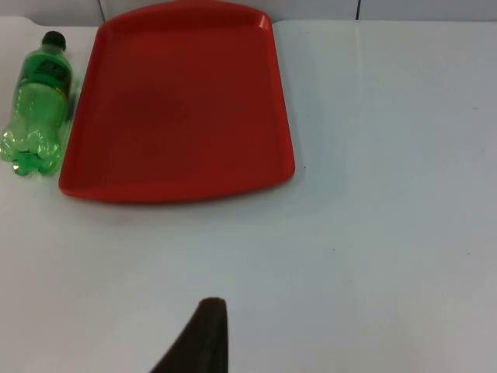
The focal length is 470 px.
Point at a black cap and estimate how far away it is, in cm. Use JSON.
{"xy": [52, 38], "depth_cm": 64.3}
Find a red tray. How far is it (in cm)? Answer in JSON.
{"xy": [180, 120], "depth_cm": 58.2}
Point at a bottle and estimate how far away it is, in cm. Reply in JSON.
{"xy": [29, 141], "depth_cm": 50.7}
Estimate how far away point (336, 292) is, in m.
0.427
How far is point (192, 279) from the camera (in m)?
0.440
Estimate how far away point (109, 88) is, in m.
0.627
